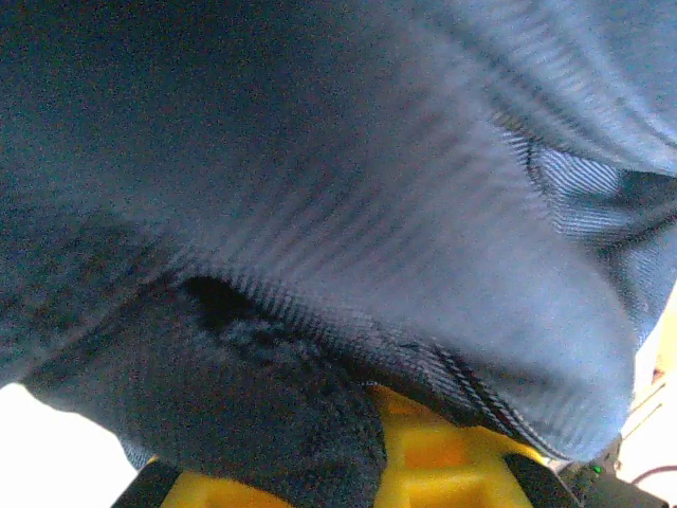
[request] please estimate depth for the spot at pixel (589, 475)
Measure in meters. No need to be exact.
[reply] Roughly 0.38 m.
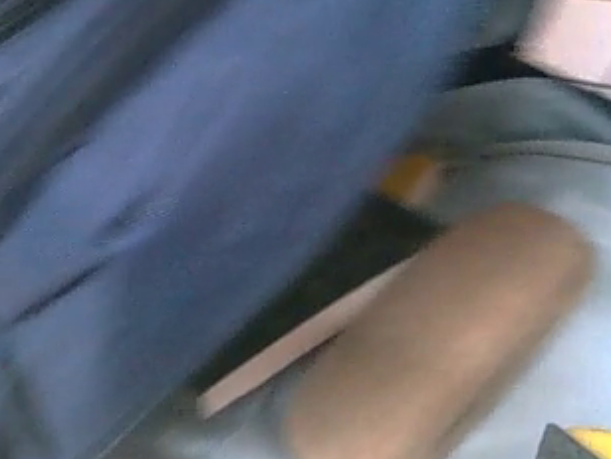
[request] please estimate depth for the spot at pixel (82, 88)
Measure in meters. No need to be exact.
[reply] Roughly 0.19 m.
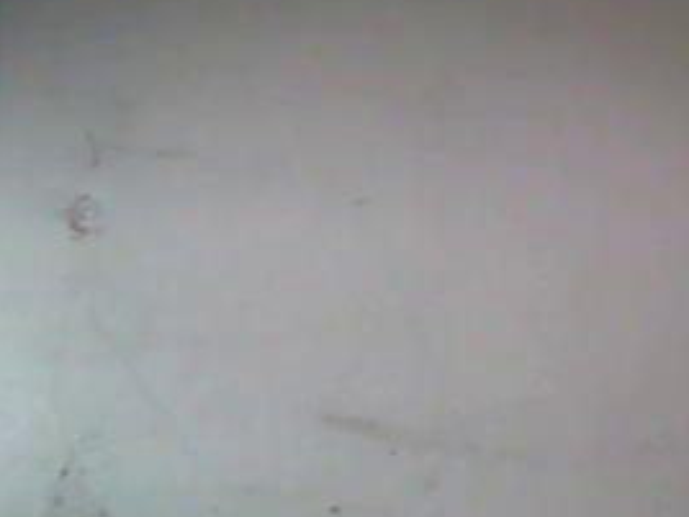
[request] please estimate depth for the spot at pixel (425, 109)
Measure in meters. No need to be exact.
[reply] Roughly 0.07 m.
